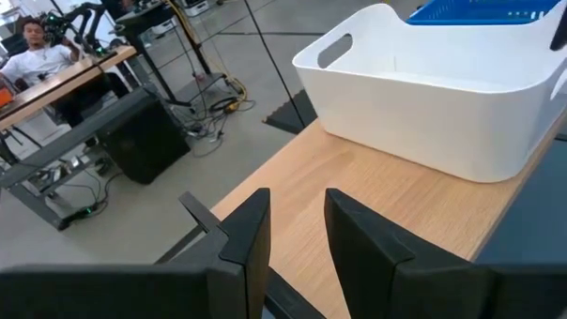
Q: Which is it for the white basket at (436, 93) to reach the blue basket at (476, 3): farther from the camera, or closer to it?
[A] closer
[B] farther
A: B
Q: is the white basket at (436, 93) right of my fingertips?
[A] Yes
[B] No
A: A
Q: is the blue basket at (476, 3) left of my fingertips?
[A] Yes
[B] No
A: B
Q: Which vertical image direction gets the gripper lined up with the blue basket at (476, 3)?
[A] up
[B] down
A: A
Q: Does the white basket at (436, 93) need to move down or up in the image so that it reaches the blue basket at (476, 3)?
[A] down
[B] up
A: B
